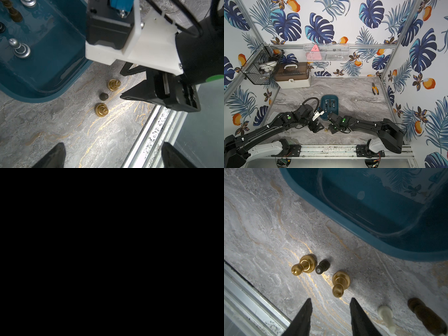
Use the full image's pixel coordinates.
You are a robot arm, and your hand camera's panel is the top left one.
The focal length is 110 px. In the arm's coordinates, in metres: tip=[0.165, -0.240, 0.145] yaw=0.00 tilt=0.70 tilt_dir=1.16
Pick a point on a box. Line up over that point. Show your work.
Box: pixel (60, 43)
Where the gripper would land: (93, 124)
Offset right in the picture ~ -0.067 m
Offset up in the picture ~ 0.147 m
Picture right, in the arm's axes = (cos(yaw), sin(yaw)) = (cos(0.00), sin(0.00)) = (1.000, 0.000)
Picture up, in the arm's axes = (-sin(yaw), cos(yaw)) = (0.000, 1.000)
Move = offset right * picture right + offset up * picture up = -0.067 * (1.000, 0.000) + 0.147 * (0.000, 1.000) = (-0.067, 0.147) m
New position = tip + move = (0.165, -0.240) + (-0.067, 0.147) = (0.098, -0.093) m
Length of the move = sqrt((-0.067)**2 + 0.147**2) = 0.162 m
Lined up before moving (within 0.02 m)? 0.162 >= 0.02, so no
